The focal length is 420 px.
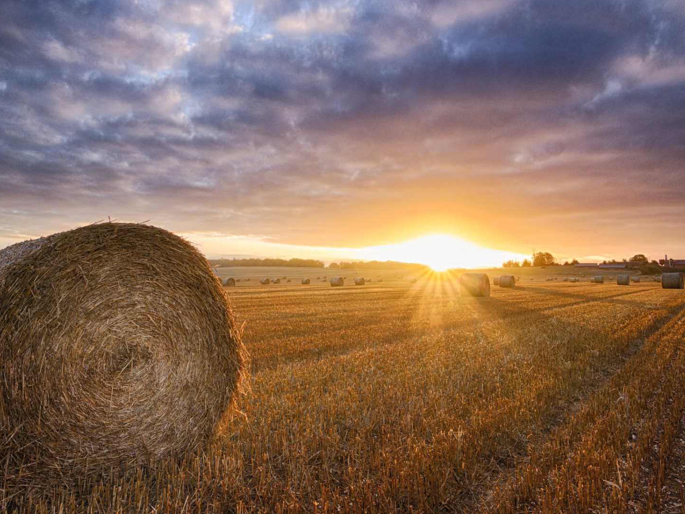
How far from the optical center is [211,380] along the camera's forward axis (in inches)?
190

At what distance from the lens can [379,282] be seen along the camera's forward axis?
52.2 m

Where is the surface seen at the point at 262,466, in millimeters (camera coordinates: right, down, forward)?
(-712, 1864, 3692)

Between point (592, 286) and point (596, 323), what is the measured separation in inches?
1370

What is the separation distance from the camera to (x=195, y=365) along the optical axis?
4.74 m

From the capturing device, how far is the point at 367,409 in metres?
5.22

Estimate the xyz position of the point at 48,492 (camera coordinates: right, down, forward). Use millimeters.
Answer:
(-2475, 1988, 3459)

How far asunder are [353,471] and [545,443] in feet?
6.79

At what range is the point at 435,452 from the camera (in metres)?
4.01

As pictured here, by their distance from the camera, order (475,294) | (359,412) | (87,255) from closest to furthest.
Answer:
(87,255), (359,412), (475,294)

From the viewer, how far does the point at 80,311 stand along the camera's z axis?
13.1 feet

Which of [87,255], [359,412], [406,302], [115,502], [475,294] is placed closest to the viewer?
[115,502]

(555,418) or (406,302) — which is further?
(406,302)

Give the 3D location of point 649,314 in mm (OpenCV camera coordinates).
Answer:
(11607, 2180, 16070)

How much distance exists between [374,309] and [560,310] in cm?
777

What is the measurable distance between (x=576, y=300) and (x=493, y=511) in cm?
2383

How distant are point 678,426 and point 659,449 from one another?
99 centimetres

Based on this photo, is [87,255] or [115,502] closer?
[115,502]

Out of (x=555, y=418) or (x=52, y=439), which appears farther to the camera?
(x=555, y=418)

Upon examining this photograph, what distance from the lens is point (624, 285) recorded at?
4476cm

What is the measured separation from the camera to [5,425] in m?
3.41

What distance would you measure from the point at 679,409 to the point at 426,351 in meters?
4.42

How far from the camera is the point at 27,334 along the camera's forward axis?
11.9ft
